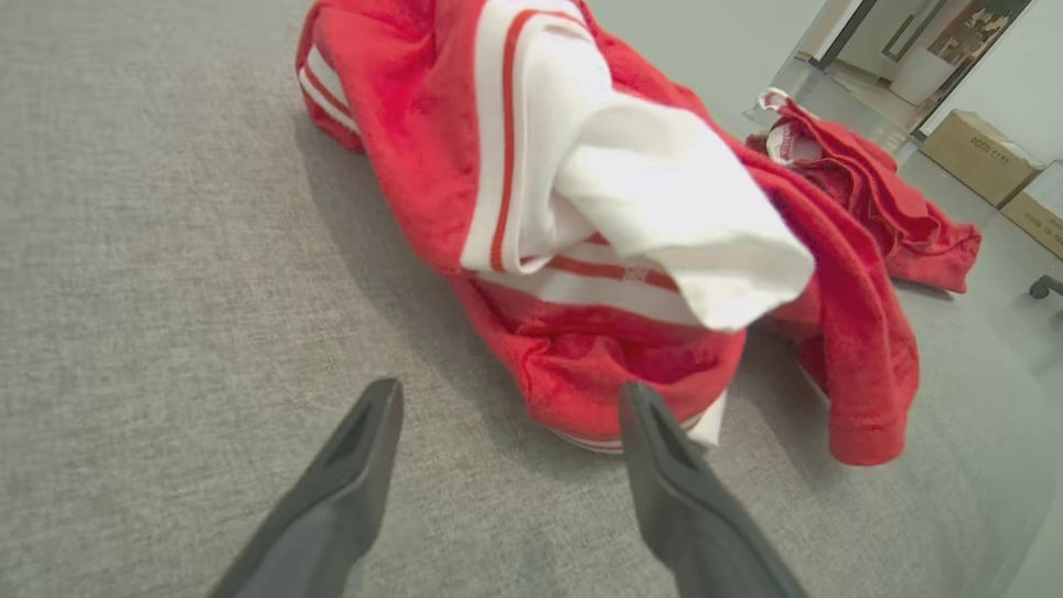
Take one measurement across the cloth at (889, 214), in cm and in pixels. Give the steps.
Real span ≈ 17.4 cm
Edge pixels: (777, 122), (965, 277)
Span in the image = √((965 − 777)² + (277 − 122)²) = 244 px
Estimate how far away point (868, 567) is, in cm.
18.7
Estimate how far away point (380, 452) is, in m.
0.088
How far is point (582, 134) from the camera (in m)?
0.112
